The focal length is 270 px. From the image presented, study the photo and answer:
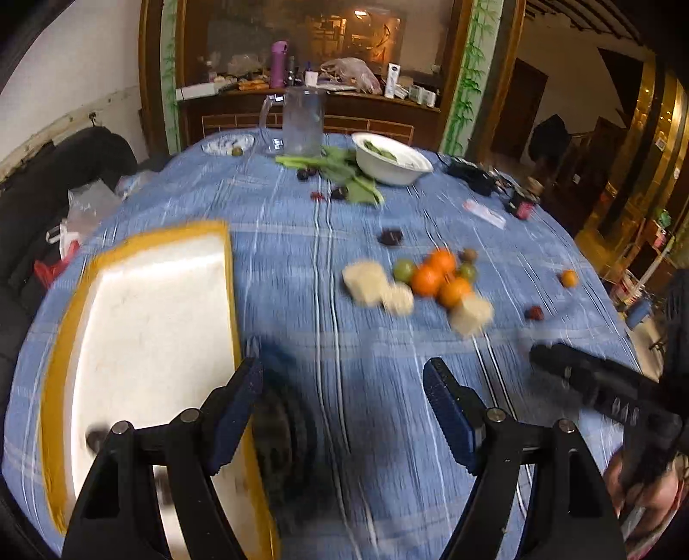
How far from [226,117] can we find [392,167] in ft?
3.276

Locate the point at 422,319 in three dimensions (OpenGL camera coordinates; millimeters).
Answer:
(76, -28, -245)

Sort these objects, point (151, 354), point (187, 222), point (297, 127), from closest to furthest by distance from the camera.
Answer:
point (151, 354)
point (187, 222)
point (297, 127)

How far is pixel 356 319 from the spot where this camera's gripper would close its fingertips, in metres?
0.107

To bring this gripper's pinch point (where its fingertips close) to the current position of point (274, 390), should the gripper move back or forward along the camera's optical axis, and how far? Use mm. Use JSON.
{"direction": "forward", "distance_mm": 43}

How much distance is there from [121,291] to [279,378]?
0.212m

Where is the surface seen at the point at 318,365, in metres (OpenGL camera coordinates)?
(-0.019, -0.060, -0.204)

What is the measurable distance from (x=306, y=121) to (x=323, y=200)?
0.192 meters

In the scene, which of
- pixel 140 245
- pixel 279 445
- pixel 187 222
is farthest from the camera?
pixel 187 222

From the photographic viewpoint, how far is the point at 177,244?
0.242 metres

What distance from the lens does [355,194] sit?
0.390 meters

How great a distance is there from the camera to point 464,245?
0.340 m

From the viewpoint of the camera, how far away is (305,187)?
0.395 metres

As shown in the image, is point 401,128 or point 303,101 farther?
point 401,128

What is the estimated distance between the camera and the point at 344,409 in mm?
182

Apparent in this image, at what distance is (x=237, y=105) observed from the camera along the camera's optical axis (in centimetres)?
87.7

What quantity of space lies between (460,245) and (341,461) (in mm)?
305

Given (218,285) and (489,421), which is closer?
(489,421)

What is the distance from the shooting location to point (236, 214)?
0.305 m

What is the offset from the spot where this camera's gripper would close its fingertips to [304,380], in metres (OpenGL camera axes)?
(-0.029, -0.033, -0.060)

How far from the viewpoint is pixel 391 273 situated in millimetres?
284

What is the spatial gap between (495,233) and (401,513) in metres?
0.408

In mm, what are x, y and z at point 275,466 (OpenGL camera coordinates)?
(-46, -119, -146)

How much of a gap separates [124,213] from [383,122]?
3.357ft

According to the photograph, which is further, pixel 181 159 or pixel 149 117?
pixel 149 117

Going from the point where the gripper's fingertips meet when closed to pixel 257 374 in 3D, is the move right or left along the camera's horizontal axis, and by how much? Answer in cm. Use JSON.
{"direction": "left", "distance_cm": 3.9}

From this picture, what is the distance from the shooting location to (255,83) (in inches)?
32.58
